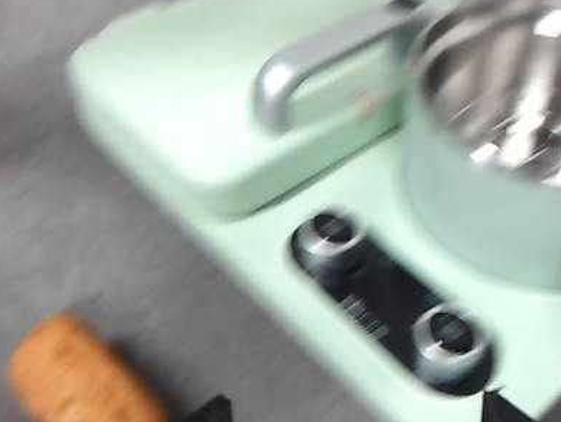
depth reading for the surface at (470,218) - 12.4 inches
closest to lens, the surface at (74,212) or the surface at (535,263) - The surface at (535,263)
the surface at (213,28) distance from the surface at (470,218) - 8.7 inches
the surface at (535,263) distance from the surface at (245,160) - 6.4 inches
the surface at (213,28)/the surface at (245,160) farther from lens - The surface at (213,28)
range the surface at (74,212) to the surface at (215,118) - 5.4 inches
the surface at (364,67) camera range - 15.5 inches
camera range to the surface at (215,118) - 15.0 inches
